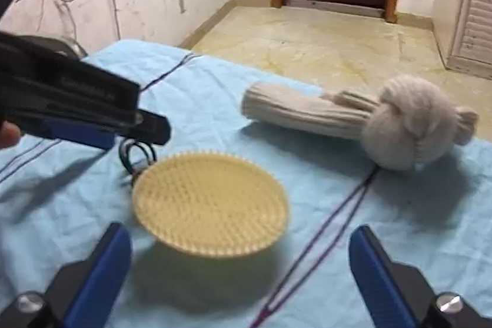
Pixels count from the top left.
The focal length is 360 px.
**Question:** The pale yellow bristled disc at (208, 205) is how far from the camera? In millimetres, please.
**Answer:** Approx. 175 millimeters

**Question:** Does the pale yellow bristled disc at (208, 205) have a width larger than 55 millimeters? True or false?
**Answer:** True

